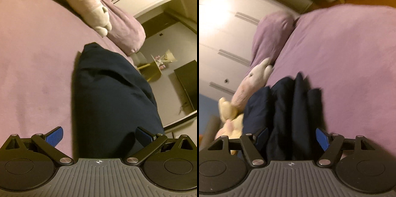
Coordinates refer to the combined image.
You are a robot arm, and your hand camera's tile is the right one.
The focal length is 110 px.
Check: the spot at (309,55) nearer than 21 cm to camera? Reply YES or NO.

NO

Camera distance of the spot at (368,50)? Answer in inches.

approximately 5.7 in

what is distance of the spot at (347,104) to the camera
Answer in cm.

approximately 15.6 cm

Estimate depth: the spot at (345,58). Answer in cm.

approximately 19.4 cm

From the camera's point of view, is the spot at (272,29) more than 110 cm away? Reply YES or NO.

NO

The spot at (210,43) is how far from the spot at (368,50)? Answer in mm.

approximately 2428 mm

